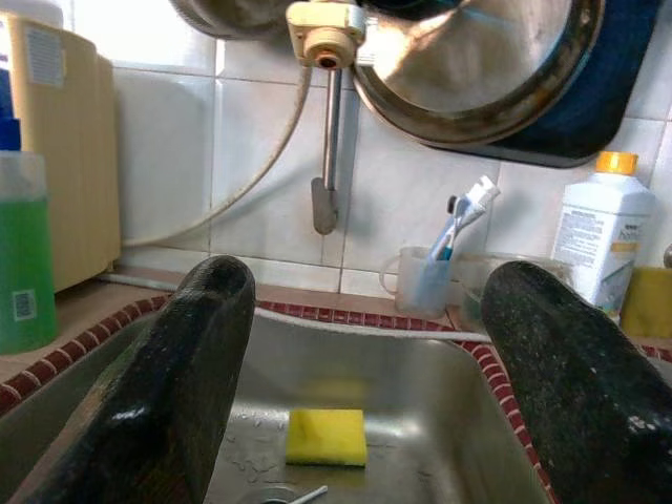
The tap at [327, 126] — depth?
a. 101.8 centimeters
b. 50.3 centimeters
b
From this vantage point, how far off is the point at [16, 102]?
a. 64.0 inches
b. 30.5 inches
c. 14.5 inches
c
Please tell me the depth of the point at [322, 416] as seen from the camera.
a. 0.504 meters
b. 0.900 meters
a
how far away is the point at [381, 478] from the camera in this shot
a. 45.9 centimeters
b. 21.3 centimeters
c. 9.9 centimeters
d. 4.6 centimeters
a
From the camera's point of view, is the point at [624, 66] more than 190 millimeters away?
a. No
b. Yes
b
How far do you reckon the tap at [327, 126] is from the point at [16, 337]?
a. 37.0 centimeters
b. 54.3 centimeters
a
